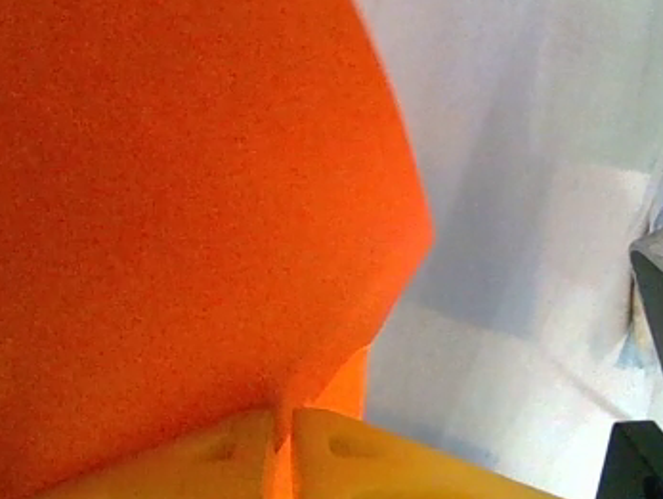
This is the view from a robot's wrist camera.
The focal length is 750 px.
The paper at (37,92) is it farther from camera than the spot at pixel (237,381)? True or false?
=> false
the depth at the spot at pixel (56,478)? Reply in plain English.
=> 7.3 centimeters from the camera.
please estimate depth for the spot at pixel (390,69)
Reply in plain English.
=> About 11.6 centimeters from the camera.
